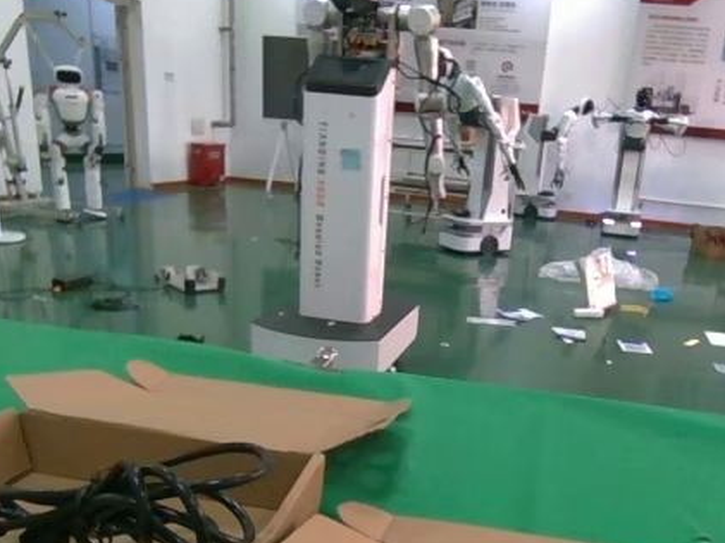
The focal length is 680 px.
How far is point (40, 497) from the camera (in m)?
0.40
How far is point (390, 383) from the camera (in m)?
0.77
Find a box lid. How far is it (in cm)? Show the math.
Position in the image: (202, 407)
Edges: (11, 376), (375, 430)
Span in pixels = √((375 − 11)² + (430 − 376)²) = 368 px
Actual span ≈ 31.5 cm
Distance from the camera = focal length × actual span ÷ span in pixels = 680 × 31.5 ÷ 368 = 58.2 cm
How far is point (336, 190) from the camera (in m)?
2.50
